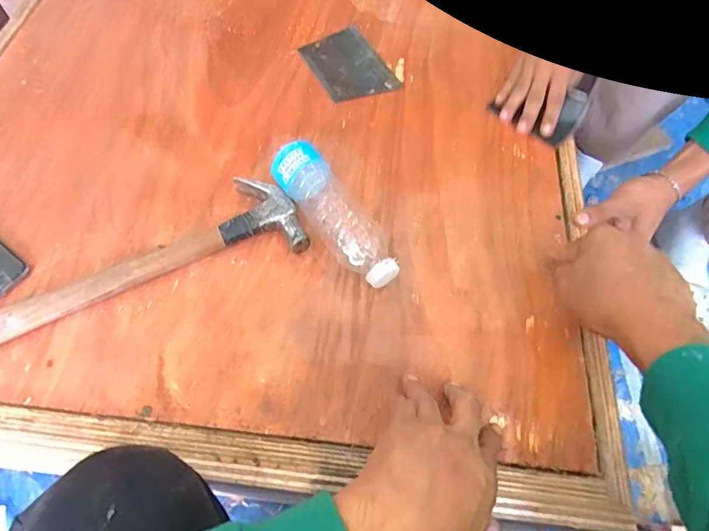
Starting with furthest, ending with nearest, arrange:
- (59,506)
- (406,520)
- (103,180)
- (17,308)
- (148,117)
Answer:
(148,117) → (103,180) → (17,308) → (59,506) → (406,520)

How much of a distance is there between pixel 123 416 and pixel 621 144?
0.668 meters

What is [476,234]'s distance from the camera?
1.650 feet

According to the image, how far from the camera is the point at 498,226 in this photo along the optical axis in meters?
0.510

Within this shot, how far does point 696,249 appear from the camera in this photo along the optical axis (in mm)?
798

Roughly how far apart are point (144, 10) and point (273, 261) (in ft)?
1.545

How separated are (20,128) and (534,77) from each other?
2.063 ft

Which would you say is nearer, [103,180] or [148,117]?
[103,180]

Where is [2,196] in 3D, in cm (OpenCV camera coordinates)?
(-39.1, -7.7, 51.5)

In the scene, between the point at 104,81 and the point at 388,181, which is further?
the point at 104,81

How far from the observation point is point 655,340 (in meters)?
0.308

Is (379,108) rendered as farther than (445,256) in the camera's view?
Yes

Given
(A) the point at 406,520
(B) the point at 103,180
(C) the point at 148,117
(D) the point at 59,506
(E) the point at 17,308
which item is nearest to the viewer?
(A) the point at 406,520

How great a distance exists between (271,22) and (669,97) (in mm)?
529

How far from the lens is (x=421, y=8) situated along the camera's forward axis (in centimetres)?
69.3

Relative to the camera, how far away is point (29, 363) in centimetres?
42.6

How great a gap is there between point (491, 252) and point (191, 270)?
31.3 centimetres

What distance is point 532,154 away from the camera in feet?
1.839

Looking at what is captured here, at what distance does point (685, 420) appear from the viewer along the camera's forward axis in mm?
277

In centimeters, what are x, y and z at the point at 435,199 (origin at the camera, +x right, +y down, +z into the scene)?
(9.1, -7.4, 52.6)

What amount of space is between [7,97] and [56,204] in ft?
0.670

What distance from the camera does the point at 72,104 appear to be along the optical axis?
22.74 inches

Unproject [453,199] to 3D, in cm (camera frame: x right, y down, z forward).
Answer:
(11.2, -7.4, 52.6)
